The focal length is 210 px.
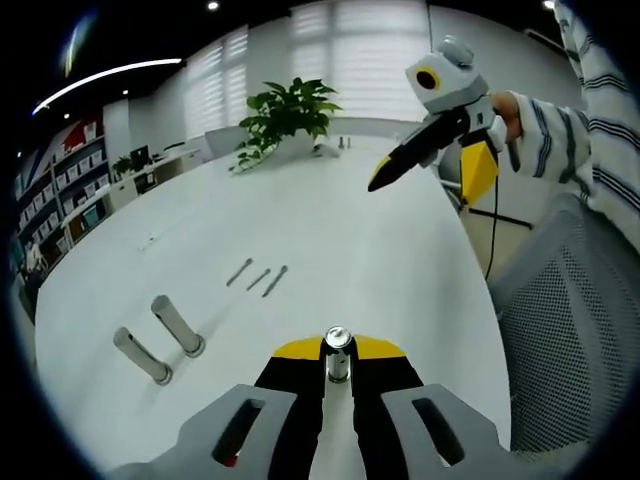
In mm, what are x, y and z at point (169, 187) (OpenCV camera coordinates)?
(-679, -236, 655)

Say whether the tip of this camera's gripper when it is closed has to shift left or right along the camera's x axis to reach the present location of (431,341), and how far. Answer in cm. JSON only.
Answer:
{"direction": "right", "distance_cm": 8.6}

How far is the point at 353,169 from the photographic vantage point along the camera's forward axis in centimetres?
65.2

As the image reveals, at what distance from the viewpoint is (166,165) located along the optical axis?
2.291m

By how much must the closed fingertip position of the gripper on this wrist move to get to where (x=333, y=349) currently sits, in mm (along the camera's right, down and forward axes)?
(-4, -3, -13)

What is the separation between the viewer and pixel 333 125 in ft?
7.264

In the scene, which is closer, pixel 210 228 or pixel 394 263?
pixel 394 263

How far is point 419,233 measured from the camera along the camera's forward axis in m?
0.321

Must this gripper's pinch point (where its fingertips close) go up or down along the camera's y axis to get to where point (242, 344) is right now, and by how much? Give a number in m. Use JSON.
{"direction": "down", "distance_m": 0.033}

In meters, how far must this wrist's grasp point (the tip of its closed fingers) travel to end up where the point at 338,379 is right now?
0.049

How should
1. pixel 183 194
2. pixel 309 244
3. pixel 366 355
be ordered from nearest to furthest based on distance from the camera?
pixel 366 355, pixel 309 244, pixel 183 194

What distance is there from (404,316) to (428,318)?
25 mm

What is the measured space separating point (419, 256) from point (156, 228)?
21.10 inches

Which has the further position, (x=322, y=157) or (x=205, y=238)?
(x=322, y=157)

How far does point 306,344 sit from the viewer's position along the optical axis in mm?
97

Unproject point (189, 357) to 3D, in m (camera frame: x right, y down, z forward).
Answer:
(-0.137, 0.107, 0.144)

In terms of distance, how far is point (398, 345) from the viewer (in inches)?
6.54

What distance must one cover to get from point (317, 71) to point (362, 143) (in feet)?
5.217

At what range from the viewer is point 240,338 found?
17.1 centimetres

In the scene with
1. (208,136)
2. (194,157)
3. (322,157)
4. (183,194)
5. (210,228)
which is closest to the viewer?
(210,228)

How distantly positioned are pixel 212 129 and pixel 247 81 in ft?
3.309

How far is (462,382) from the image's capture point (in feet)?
0.413

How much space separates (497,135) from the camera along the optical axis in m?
0.107

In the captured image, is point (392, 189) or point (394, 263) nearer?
point (394, 263)

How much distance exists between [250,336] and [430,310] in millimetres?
180

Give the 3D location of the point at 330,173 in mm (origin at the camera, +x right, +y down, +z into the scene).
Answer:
(-11, -214, 613)

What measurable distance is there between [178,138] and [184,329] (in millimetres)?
4481
